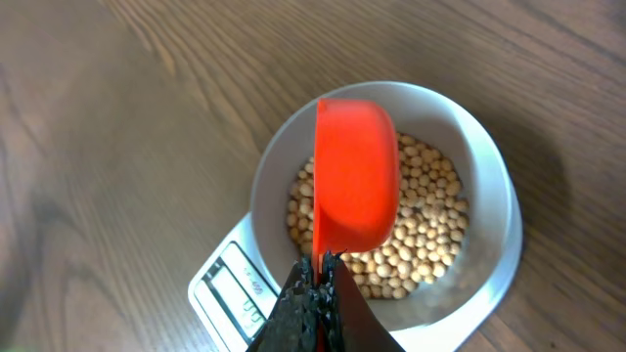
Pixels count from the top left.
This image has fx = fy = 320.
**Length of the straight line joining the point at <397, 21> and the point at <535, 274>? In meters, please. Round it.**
Roughly 0.22 m

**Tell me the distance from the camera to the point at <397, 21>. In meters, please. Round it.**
Roughly 0.27 m

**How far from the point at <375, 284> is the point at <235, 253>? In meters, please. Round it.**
Roughly 0.11 m

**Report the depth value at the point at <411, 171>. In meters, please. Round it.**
Roughly 0.18 m

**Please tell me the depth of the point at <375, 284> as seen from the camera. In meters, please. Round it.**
Roughly 0.17 m

